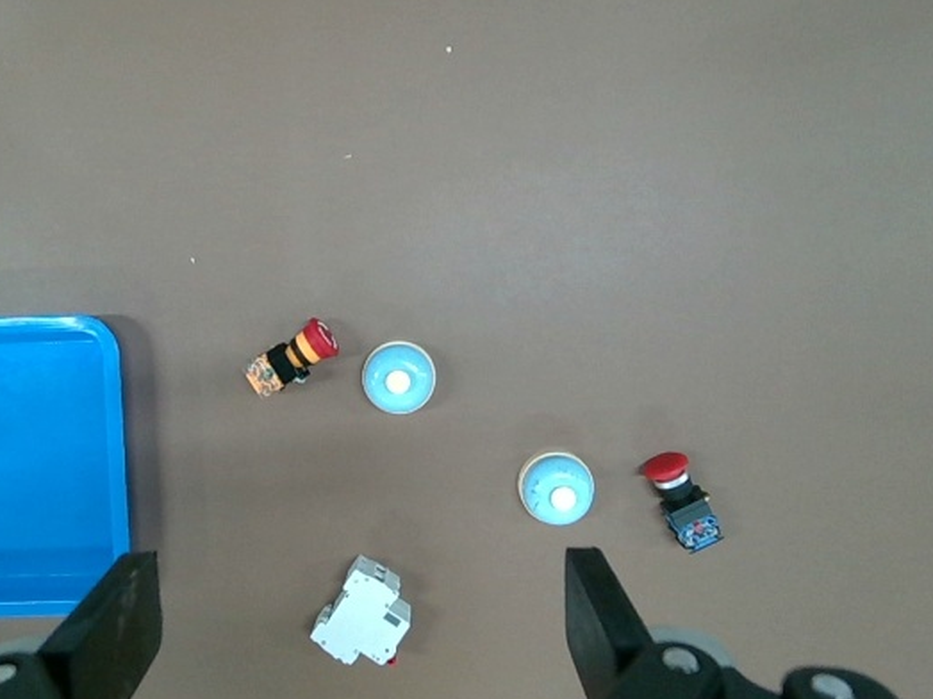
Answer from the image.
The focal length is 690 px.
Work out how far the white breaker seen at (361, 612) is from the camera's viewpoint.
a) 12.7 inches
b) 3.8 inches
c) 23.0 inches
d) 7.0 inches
c
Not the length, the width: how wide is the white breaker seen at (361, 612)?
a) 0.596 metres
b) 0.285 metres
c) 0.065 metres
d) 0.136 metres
c
